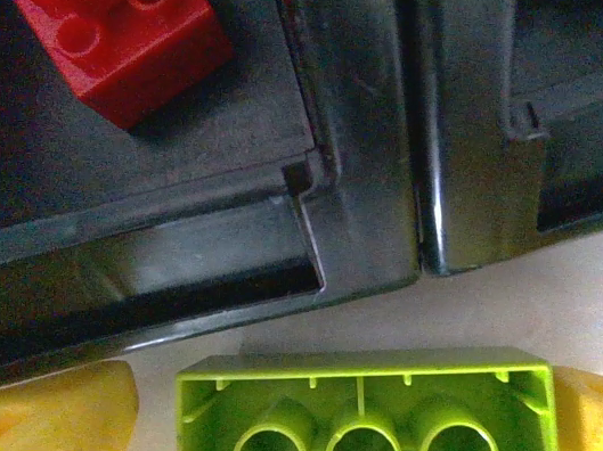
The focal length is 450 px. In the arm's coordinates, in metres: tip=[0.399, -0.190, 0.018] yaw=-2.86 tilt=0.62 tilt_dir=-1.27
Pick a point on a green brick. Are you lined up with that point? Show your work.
Green brick: at (366, 424)
Going straight down, the gripper lands at: (332, 387)
Offset right in the image ≈ 0.005 m
Offset up in the image ≈ -0.003 m
Image right, in the arm's axes = (cos(yaw), sin(yaw)) = (cos(-2.86), sin(-2.86)) = (-0.961, -0.278)
Image up, in the arm's axes = (-sin(yaw), cos(yaw)) = (0.278, -0.961)
Move = offset right × image right + offset up × image up = 0.005 × (-0.961, -0.278) + (-0.003) × (0.278, -0.961) = (-0.006, 0.001) m
Target = tip + move = (0.399, -0.190) + (-0.006, 0.001) = (0.393, -0.189) m
Distance to move = √((-0.006)² + 0.001²) = 0.006 m
Lined up (within 0.02 m)? 0.006 < 0.02, so yes
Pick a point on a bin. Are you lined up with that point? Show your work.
Bin: at (360, 117)
Going straight down, the gripper lands at: (332, 387)
Offset right in the image ≈ 0.003 m
Offset up in the image ≈ 0.039 m
Image right, in the arm's axes = (cos(yaw), sin(yaw)) = (cos(-2.86), sin(-2.86)) = (-0.961, -0.278)
Image up, in the arm's axes = (-sin(yaw), cos(yaw)) = (0.278, -0.961)
Move = offset right × image right + offset up × image up = 0.003 × (-0.961, -0.278) + 0.039 × (0.278, -0.961) = (0.008, -0.038) m
Target = tip + move = (0.399, -0.190) + (0.008, -0.038) = (0.407, -0.228) m
Distance to move = √(0.008² + (-0.038)²) = 0.039 m
Lined up (within 0.02 m)? 0.039 ≥ 0.02, so no
